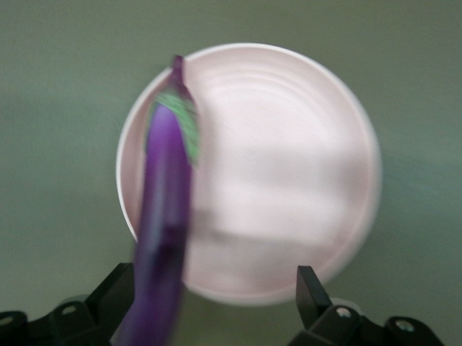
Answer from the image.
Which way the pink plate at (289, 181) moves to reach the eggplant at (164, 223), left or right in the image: left.
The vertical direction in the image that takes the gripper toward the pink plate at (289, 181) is up.
